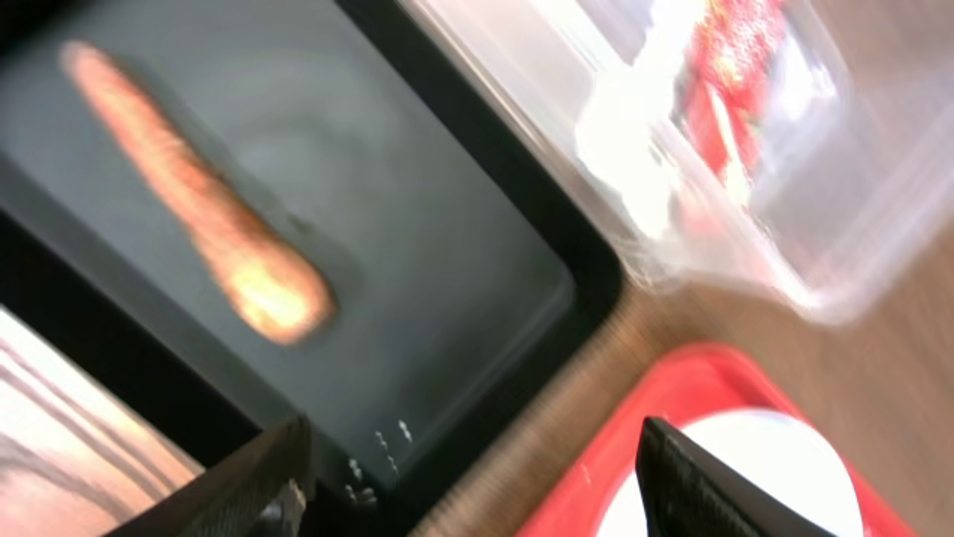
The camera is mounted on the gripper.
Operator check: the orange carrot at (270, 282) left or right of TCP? Left
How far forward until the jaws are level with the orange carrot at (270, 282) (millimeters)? 105 millimeters
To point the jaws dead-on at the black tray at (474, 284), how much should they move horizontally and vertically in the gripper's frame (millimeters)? 1 millimeter to the left, 44 millimeters down
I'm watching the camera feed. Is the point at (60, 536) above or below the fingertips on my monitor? Below
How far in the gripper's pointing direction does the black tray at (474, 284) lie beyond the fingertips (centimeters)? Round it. 15 centimeters
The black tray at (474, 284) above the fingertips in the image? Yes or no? Yes
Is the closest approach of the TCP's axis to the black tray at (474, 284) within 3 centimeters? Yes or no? No
